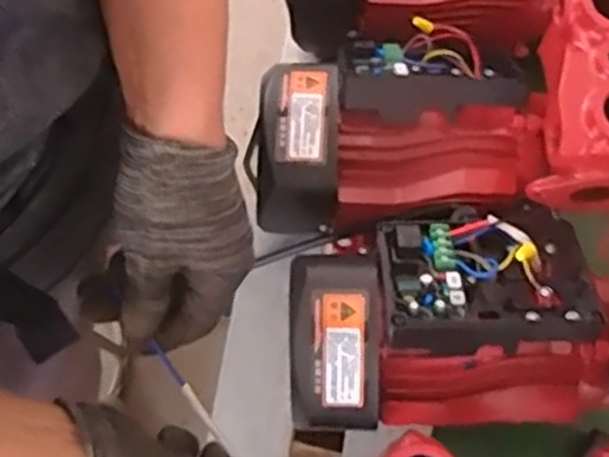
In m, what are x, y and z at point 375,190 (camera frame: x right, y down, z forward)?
(0.049, -0.026, 0.535)

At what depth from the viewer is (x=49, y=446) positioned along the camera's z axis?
375 millimetres

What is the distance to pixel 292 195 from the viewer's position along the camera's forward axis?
0.547 metres

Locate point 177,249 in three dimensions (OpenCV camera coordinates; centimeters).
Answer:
(-6.7, 1.1, 41.2)

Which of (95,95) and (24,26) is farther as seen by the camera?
(95,95)

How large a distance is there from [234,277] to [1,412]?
0.139 meters

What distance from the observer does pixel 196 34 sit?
1.284 ft

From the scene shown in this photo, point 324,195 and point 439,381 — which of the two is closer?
point 439,381

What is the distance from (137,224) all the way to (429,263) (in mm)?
182

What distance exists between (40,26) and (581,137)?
0.293 m

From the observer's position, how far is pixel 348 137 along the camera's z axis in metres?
0.535

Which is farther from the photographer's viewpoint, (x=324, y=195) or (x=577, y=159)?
(x=324, y=195)

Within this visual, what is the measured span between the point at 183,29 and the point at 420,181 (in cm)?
21.3

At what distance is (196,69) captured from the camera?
1.299 ft

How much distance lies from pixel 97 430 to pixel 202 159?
0.488ft

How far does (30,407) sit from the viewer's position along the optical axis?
390 millimetres

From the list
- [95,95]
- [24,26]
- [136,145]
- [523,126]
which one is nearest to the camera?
[24,26]

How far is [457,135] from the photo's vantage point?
54.2 cm

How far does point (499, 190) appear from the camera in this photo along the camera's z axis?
53.0 centimetres

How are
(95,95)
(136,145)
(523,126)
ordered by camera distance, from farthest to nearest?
(523,126)
(95,95)
(136,145)

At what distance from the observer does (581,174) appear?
0.464 metres

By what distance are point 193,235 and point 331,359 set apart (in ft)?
0.389

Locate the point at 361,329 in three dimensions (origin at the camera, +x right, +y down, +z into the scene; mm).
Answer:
(34, 60, 462)
